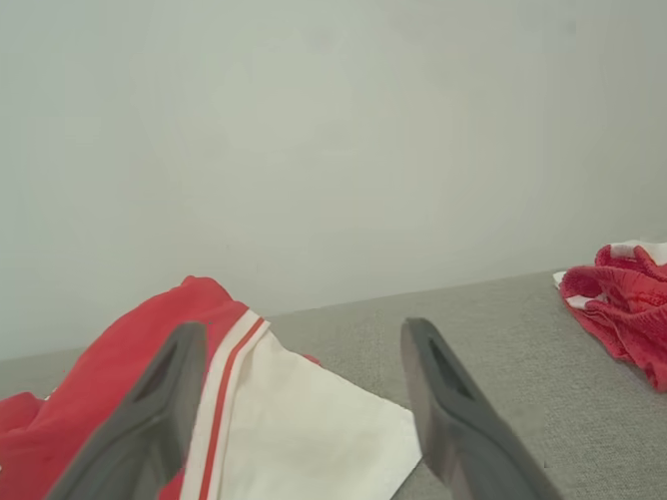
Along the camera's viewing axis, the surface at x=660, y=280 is 32 cm out.
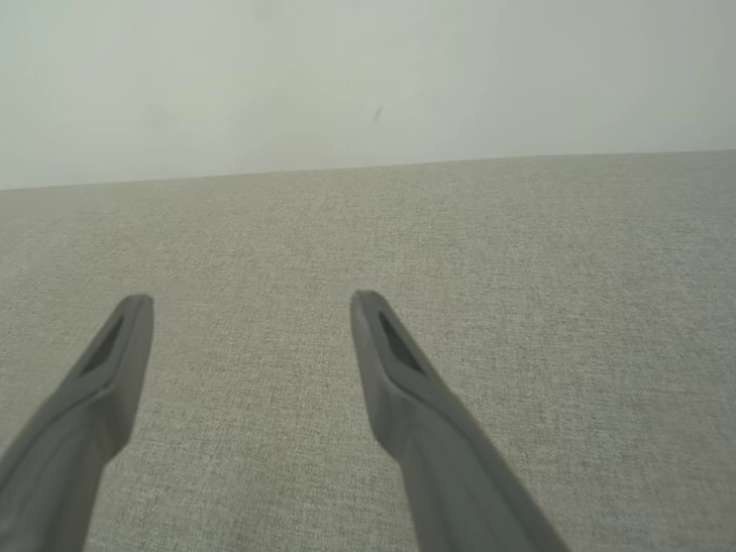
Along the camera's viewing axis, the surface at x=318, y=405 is 20 cm out.
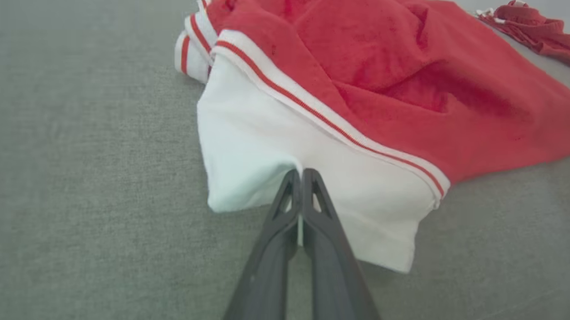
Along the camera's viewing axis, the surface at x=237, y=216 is 14 cm out.
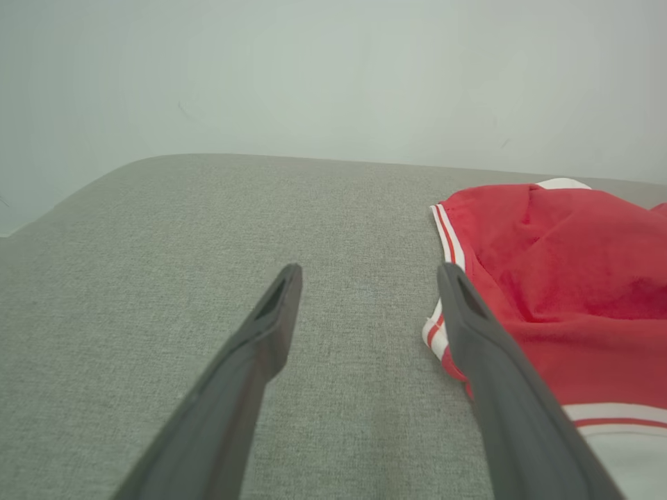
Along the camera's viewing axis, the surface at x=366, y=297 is 24 cm out.
